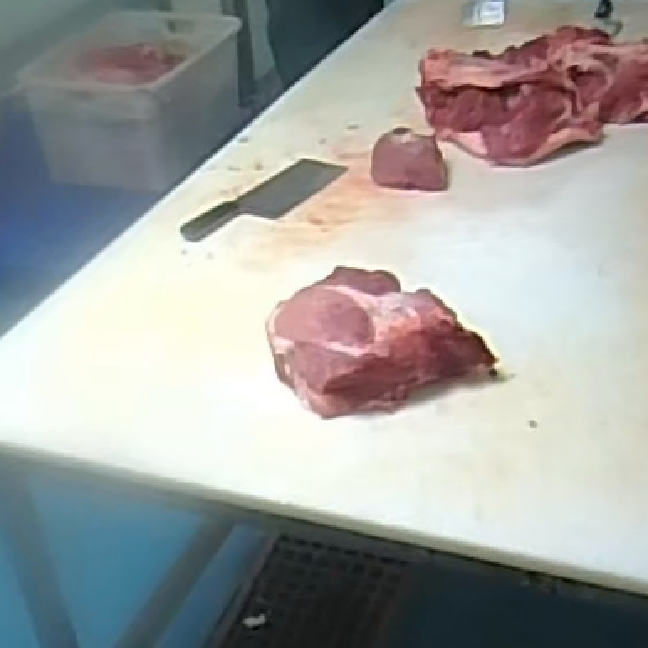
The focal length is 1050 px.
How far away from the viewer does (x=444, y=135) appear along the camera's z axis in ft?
5.731

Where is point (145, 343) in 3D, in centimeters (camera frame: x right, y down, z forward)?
(-22.5, 2.5, 133.4)

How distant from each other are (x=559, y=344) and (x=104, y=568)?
29.62 inches

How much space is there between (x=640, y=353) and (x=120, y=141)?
196.4 cm

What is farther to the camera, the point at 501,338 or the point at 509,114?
the point at 509,114

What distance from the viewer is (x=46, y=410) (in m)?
1.267

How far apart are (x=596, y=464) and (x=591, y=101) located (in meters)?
0.787

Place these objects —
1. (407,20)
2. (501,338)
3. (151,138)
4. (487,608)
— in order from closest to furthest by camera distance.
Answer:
(501,338), (487,608), (407,20), (151,138)

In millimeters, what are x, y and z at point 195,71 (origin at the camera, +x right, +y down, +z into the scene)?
(-344, -679, 2858)

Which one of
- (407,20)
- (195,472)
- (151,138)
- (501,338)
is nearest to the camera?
(195,472)

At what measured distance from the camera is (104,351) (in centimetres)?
132.6

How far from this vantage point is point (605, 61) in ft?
5.653

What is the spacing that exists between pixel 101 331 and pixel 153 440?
201 millimetres

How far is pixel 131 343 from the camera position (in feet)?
4.378

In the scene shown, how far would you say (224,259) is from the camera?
1515 mm

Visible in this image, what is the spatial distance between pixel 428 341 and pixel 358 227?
39.0 centimetres

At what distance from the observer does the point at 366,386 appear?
1203 mm

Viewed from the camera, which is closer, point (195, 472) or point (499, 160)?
point (195, 472)

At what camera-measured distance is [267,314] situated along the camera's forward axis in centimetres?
135.2

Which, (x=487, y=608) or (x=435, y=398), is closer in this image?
(x=435, y=398)

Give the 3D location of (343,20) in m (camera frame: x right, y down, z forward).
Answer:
(0.045, -0.690, 2.405)

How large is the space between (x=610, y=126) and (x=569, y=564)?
922 millimetres

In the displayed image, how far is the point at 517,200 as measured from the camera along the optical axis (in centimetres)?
158.9
